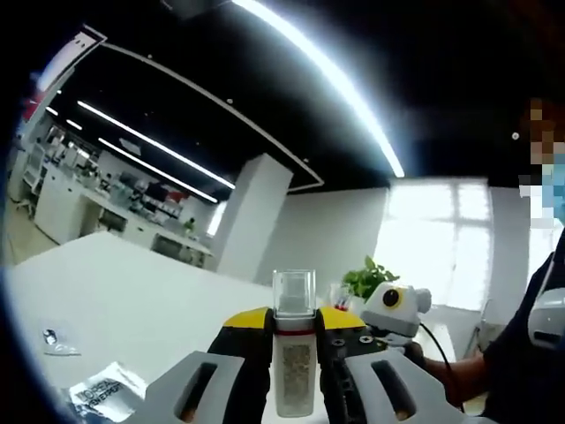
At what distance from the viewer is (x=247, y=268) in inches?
115.06

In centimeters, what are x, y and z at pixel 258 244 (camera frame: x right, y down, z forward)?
(-54.0, 34.2, 303.4)

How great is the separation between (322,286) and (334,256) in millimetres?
531

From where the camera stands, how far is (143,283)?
0.357 m

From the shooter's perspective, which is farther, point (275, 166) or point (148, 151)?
point (148, 151)

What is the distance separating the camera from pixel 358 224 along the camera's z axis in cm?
293.5

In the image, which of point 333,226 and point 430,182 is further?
point 333,226

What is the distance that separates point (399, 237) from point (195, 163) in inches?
184.18

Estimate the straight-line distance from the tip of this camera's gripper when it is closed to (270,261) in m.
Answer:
4.054

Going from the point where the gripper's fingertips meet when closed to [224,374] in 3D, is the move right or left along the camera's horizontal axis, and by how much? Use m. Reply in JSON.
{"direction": "left", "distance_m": 0.022}

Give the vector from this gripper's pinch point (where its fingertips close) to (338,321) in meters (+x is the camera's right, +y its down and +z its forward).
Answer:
(0.029, 0.004, -0.032)

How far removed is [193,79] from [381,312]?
10.163ft

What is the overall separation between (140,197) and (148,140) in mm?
1586

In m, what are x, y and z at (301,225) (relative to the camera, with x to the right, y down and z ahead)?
(0.213, 0.048, 3.873)

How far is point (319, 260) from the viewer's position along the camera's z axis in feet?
10.508

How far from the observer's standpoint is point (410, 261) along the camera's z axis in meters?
2.124

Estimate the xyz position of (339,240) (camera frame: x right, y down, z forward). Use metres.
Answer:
(0.812, 0.292, 3.076)

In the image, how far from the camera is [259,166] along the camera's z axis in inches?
118.50

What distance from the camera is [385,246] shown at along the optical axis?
2.482m

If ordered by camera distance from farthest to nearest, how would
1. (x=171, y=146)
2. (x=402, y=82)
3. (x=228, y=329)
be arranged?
1. (x=171, y=146)
2. (x=402, y=82)
3. (x=228, y=329)

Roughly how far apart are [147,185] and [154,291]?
5306 millimetres

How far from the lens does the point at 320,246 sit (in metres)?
3.315

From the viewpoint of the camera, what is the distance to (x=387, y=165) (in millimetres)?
2608

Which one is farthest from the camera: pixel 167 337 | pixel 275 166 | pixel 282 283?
pixel 275 166

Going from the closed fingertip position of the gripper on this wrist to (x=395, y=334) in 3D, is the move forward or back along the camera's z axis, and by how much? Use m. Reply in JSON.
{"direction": "forward", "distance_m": 0.045}

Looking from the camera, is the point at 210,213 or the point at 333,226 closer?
the point at 333,226

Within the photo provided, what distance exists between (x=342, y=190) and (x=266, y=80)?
238.9cm
